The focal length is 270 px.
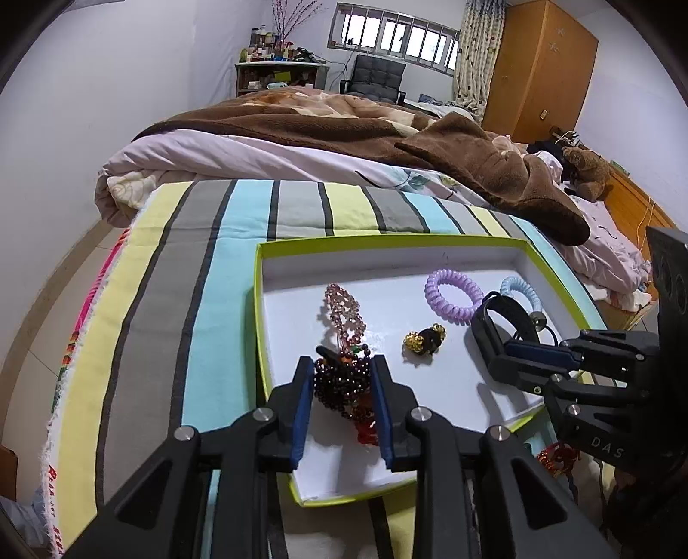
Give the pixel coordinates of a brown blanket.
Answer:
(344, 125)

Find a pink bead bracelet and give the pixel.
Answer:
[344, 310]

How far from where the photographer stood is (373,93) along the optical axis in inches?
70.12

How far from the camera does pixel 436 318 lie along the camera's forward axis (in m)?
0.18

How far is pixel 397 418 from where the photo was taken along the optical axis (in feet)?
0.26

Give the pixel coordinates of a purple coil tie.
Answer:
(452, 293)

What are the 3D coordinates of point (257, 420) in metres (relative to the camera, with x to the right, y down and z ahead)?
(-0.027, 0.041, 0.077)

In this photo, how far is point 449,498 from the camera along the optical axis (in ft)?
0.14

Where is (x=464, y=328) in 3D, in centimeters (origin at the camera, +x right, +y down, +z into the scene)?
(9.4, 2.4, 18.3)

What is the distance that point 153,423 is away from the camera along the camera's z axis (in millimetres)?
105

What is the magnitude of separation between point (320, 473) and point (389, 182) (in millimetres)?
457

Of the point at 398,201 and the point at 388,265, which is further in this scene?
the point at 398,201

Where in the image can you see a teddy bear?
(587, 170)

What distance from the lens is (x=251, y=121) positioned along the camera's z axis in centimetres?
47.8

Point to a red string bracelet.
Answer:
(555,460)

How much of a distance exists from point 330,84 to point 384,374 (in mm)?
2652

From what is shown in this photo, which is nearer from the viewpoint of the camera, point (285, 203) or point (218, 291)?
point (218, 291)

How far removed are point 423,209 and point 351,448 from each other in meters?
0.26

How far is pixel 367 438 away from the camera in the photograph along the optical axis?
0.374 feet

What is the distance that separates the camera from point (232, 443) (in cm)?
6.4

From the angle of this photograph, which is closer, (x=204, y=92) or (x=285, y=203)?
(x=285, y=203)

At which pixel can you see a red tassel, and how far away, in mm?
(367, 431), 115 mm

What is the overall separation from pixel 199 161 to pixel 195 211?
0.871 ft
